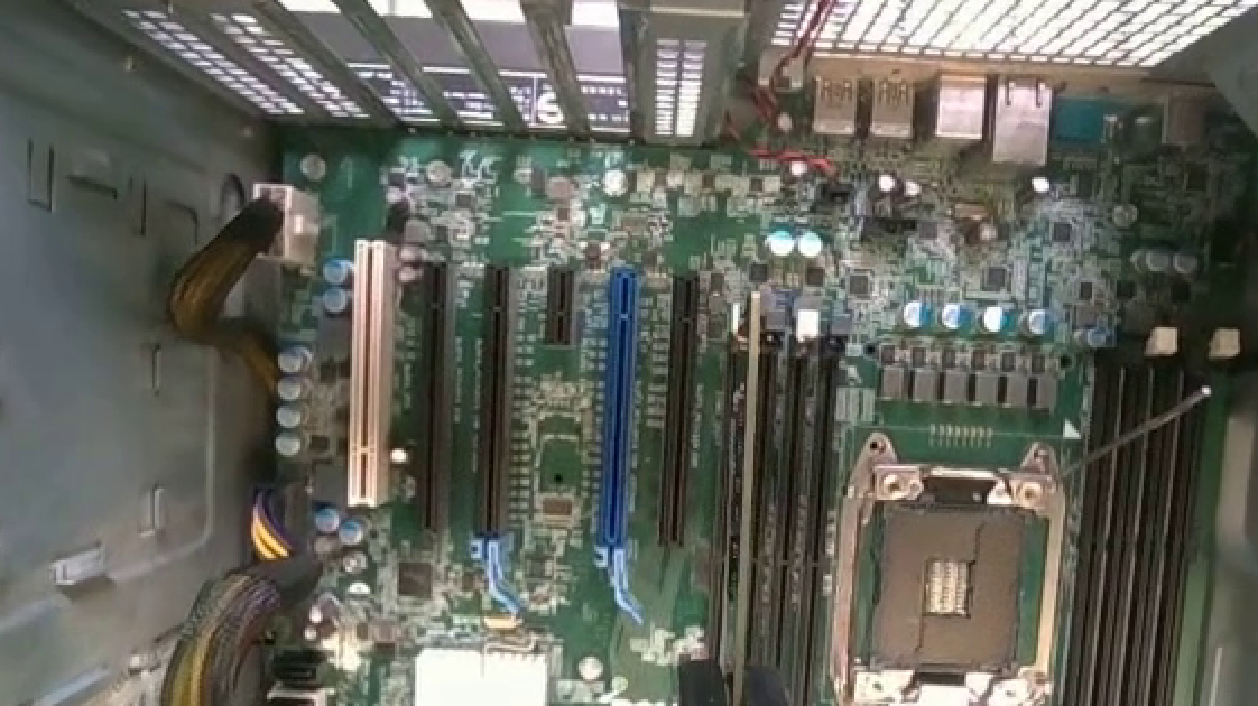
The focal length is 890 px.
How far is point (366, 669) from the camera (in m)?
0.302
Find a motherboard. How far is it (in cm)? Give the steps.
Location: (633, 411)
Endpoints: (275, 454), (1217, 459)
Apparent span = √((1217 − 275)² + (459 − 454)²) = 942 px
Actual span ≈ 31.6 cm
Distance from the camera = focal length × actual span / apparent span = 890 × 31.6 / 942 = 29.9 cm
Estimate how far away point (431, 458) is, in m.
0.287
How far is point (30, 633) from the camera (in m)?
0.194
